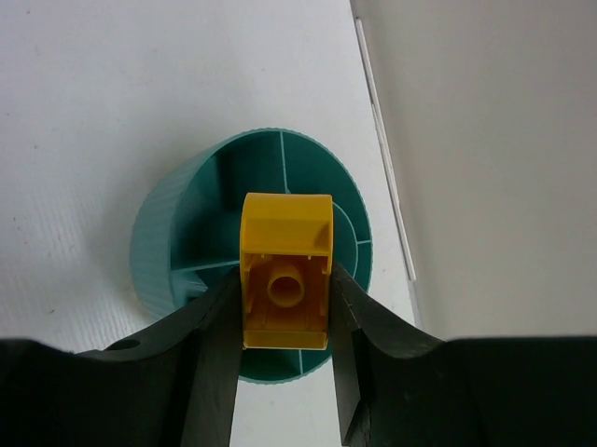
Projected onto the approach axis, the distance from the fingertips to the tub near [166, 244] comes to 22 millimeters.
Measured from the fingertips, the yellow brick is 25 millimeters away.
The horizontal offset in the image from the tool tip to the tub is 57 millimeters left.
